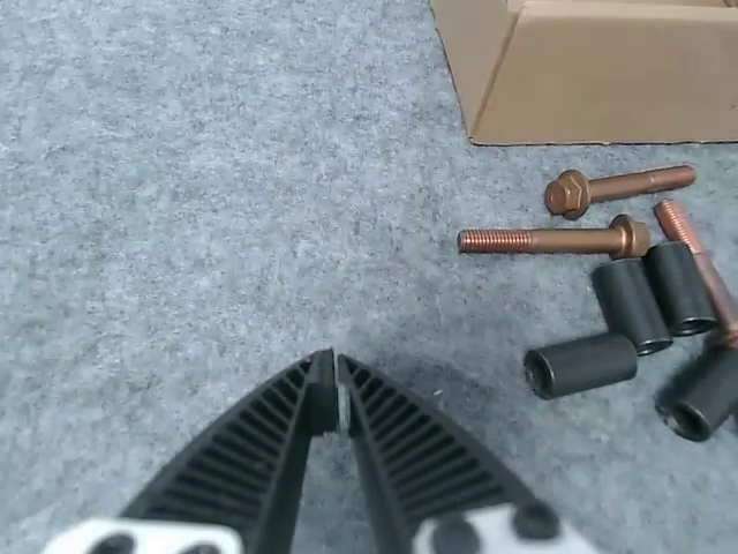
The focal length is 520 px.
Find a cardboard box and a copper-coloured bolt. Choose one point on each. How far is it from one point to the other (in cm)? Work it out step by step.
Cardboard box: at (549, 72), depth: about 20.3 cm
Copper-coloured bolt: at (626, 239), depth: about 20.9 cm
Gap across the image: about 7.2 cm
Depth gap = 20.9 - 20.3 = 0.6 cm
Total distance = sqrt(gap across the image^2 + depth gap^2) = sqrt(7.2^2 + 0.6^2) = 7.2 cm
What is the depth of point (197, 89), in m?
0.243
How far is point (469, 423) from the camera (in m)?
0.181
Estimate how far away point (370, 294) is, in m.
0.201
